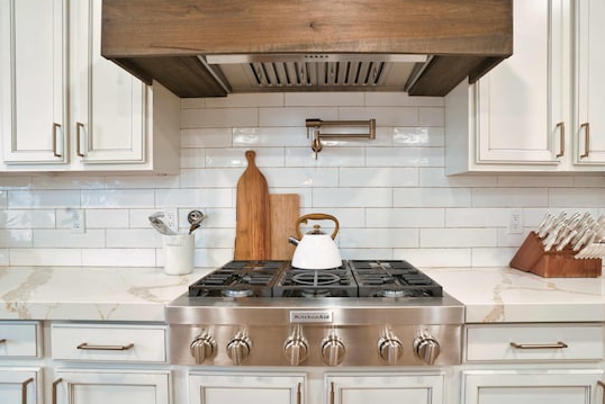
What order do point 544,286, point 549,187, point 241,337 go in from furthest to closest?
1. point 549,187
2. point 544,286
3. point 241,337

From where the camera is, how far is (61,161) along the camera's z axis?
1.40m

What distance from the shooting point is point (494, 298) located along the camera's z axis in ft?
3.36

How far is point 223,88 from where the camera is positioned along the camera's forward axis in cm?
154

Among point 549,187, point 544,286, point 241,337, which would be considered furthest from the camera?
point 549,187

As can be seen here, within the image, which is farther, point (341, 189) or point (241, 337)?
point (341, 189)

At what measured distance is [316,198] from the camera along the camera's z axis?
162cm

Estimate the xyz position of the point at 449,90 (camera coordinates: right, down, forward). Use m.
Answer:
(0.66, -0.50, 1.47)

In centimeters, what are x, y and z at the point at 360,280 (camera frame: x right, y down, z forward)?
(21, 28, 116)

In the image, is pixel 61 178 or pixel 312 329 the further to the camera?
pixel 61 178

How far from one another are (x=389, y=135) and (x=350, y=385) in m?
1.09

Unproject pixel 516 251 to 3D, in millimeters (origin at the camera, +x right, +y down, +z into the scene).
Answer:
(1036, 239, 1553)

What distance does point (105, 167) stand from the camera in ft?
4.60

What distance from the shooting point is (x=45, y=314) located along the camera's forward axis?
108 centimetres

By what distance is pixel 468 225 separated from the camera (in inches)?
61.9

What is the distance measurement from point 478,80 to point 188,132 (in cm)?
130

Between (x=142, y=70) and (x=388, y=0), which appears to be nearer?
(x=388, y=0)

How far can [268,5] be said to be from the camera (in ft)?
3.44

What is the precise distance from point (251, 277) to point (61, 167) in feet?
2.94

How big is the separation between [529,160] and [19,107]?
79.6 inches

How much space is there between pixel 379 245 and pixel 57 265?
156cm

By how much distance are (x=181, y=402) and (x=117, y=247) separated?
2.94ft

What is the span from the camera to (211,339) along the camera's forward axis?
39.3 inches
